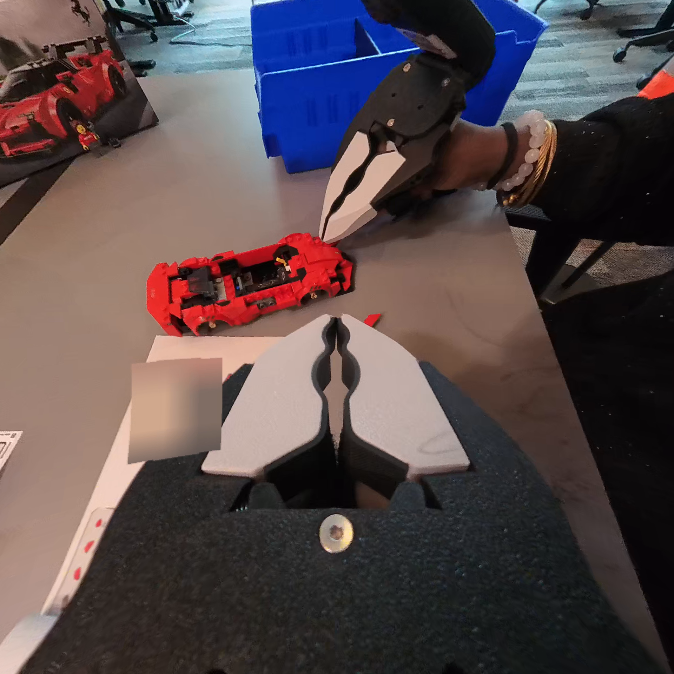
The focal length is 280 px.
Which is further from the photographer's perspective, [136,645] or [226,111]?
[226,111]

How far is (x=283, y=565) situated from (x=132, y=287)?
1.035ft

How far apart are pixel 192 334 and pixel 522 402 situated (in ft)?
0.875

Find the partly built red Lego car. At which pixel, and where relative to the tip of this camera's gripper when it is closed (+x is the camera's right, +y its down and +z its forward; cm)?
(251, 281), offset (-7.8, -4.3, 11.5)

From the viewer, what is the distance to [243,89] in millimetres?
487

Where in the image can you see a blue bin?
(364, 91)

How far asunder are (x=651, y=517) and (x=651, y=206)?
0.256m

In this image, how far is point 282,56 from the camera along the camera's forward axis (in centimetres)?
40.0

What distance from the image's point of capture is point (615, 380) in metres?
0.201

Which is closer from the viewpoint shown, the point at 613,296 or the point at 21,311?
the point at 613,296

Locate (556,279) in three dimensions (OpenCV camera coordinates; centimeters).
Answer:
(81.5, -21.2, 105.2)

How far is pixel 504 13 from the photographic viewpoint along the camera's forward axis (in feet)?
1.020

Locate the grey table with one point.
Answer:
[218, 189]

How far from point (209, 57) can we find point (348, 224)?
332.9cm

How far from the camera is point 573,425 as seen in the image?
19.0cm

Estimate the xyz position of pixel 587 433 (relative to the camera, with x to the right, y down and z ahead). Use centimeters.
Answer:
(16.9, 6.5, 19.1)

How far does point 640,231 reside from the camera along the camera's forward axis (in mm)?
273

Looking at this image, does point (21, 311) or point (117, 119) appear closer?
point (21, 311)

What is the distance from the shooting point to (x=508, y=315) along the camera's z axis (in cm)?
23.5

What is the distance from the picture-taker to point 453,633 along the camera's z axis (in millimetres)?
39
